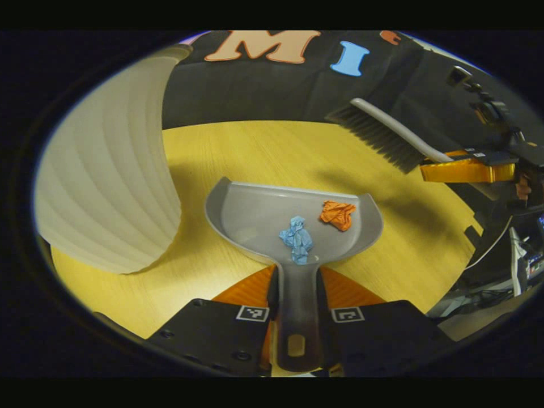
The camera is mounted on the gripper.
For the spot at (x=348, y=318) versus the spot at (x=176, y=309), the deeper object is the spot at (x=176, y=309).
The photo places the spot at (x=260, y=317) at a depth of 0.066 m.
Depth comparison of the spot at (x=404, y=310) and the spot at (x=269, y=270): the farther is the spot at (x=269, y=270).
